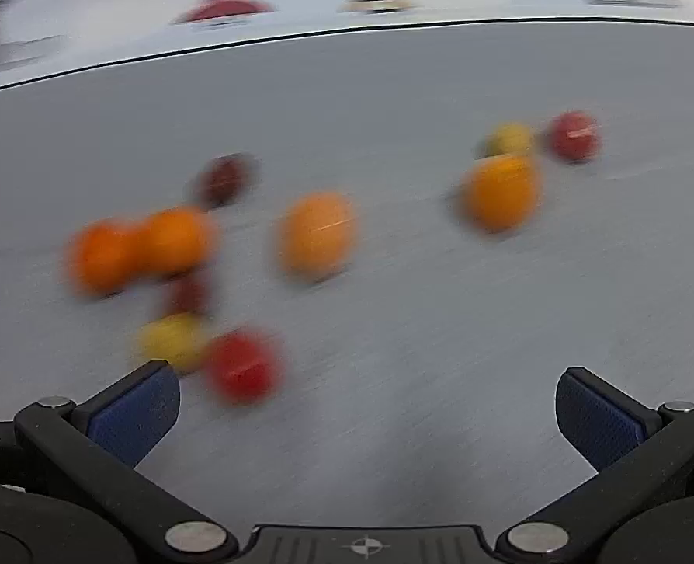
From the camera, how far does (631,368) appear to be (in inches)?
8.83

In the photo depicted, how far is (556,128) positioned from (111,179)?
0.27 m

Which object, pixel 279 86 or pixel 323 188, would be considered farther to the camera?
pixel 279 86

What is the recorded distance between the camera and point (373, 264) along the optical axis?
27.3 cm

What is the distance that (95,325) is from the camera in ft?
0.82

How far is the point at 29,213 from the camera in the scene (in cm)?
30.5

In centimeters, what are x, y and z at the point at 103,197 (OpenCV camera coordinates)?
(-14.0, -4.6, 31.1)

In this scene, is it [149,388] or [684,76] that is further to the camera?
[684,76]

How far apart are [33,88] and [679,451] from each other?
18.83 inches

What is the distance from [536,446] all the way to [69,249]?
245 mm

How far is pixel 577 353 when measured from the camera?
0.23 metres

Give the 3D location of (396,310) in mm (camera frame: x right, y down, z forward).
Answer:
(21, 12, 254)

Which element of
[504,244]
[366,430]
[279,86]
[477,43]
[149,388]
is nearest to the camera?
[149,388]

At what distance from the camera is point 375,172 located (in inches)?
12.45

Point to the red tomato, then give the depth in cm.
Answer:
(242, 363), 21.2 cm

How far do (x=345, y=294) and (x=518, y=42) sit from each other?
0.28 m

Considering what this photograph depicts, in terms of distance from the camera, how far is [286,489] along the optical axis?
0.20 meters

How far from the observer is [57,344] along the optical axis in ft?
0.80
